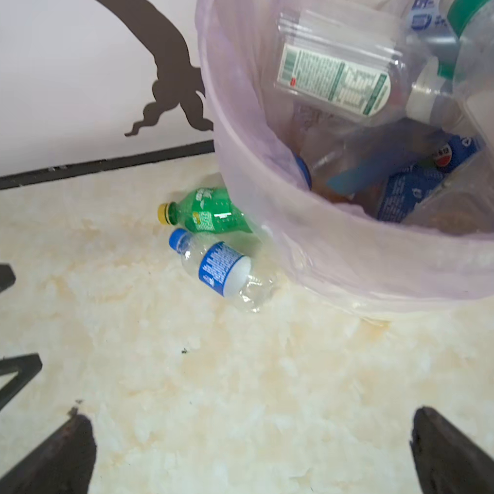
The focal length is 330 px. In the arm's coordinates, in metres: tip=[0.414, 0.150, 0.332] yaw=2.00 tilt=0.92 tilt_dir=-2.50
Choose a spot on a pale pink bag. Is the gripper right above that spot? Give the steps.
Pale pink bag: pixel (354, 262)
Spot straight below the gripper: (322, 405)
Gap right in the picture ≈ 0.039 m
Gap up in the picture ≈ 0.058 m
Picture right, in the arm's axes = (cos(yaw), sin(yaw)) = (cos(2.00), sin(2.00)) = (-0.416, 0.909)
Picture up, in the arm's axes = (-sin(yaw), cos(yaw)) = (-0.909, -0.416)
Move = gap right × picture right + gap up × picture up = 0.039 × (-0.416, 0.909) + 0.058 × (-0.909, -0.416) = (-0.069, 0.011) m
Target = tip + move = (0.414, 0.150) + (-0.069, 0.011) = (0.345, 0.161) m
Distance to move = √((-0.069)² + 0.011²) = 0.070 m
Lined up (within 0.02 m)? 0.070 ≥ 0.02, so no
